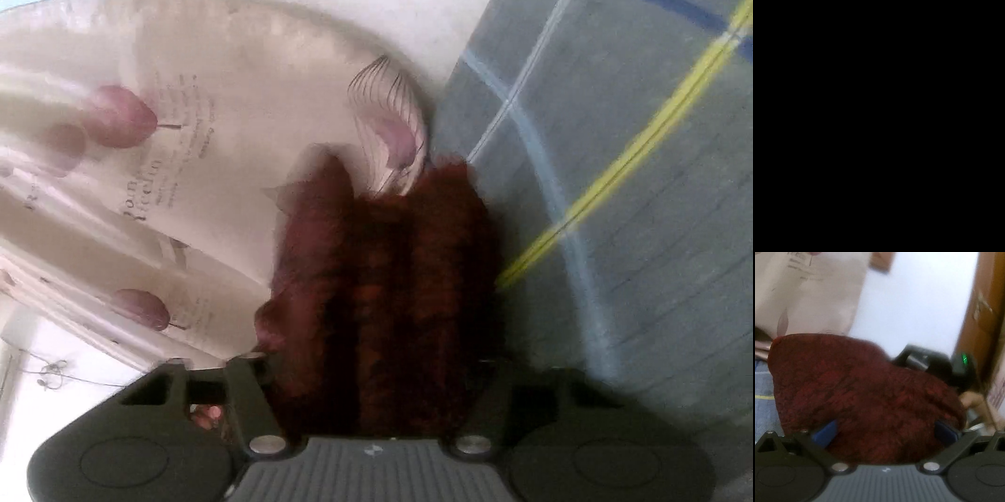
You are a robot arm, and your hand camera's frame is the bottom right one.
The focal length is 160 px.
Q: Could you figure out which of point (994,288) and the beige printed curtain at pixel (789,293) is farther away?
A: point (994,288)
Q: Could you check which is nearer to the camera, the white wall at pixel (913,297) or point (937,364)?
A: point (937,364)
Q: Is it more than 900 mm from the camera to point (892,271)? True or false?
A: false
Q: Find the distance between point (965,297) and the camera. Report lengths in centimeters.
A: 61.8 cm
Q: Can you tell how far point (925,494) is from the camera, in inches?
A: 1.6 in
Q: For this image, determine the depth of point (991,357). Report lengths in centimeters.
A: 93.4 cm
